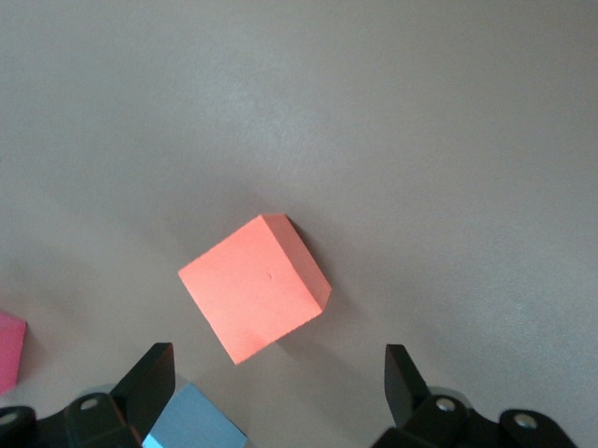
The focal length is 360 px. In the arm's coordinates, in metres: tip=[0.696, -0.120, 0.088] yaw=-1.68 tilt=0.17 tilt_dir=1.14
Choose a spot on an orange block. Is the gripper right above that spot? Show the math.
Orange block: at (258, 285)
Where the gripper would land: (307, 311)
Offset right in the picture ≈ -0.018 m
Offset up in the picture ≈ 0.030 m
Picture right, in the arm's axes = (cos(yaw), sin(yaw)) = (cos(-1.68), sin(-1.68)) = (-0.109, -0.994)
Picture up, in the arm's axes = (-sin(yaw), cos(yaw)) = (0.994, -0.109)
Move = offset right × picture right + offset up × picture up = -0.018 × (-0.109, -0.994) + 0.030 × (0.994, -0.109) = (0.032, 0.015) m
Goal = tip + move = (0.696, -0.120) + (0.032, 0.015) = (0.728, -0.105) m
Length of the move = √(0.032² + 0.015²) = 0.035 m
Lined up (within 0.02 m)? 0.035 ≥ 0.02, so no
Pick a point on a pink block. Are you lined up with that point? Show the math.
Pink block: at (13, 327)
Where the gripper would land: (307, 311)
Offset right in the picture ≈ -0.238 m
Offset up in the picture ≈ -0.017 m
Picture right, in the arm's axes = (cos(yaw), sin(yaw)) = (cos(-1.68), sin(-1.68)) = (-0.109, -0.994)
Picture up, in the arm's axes = (-sin(yaw), cos(yaw)) = (0.994, -0.109)
Move = offset right × picture right + offset up × picture up = -0.238 × (-0.109, -0.994) + (-0.017) × (0.994, -0.109) = (0.009, 0.238) m
Goal = tip + move = (0.696, -0.120) + (0.009, 0.238) = (0.705, 0.118) m
Length of the move = √(0.009² + 0.238²) = 0.238 m
Lined up (within 0.02 m)? 0.238 ≥ 0.02, so no
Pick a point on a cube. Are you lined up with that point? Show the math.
Cube: at (190, 422)
Where the gripper would land: (307, 311)
Offset right in the picture ≈ -0.079 m
Offset up in the picture ≈ -0.071 m
Picture right, in the arm's axes = (cos(yaw), sin(yaw)) = (cos(-1.68), sin(-1.68)) = (-0.109, -0.994)
Picture up, in the arm's axes = (-sin(yaw), cos(yaw)) = (0.994, -0.109)
Move = offset right × picture right + offset up × picture up = -0.079 × (-0.109, -0.994) + (-0.071) × (0.994, -0.109) = (-0.062, 0.086) m
Goal = tip + move = (0.696, -0.120) + (-0.062, 0.086) = (0.634, -0.034) m
Length of the move = √((-0.062)² + 0.086²) = 0.106 m
Lined up (within 0.02 m)? 0.106 ≥ 0.02, so no
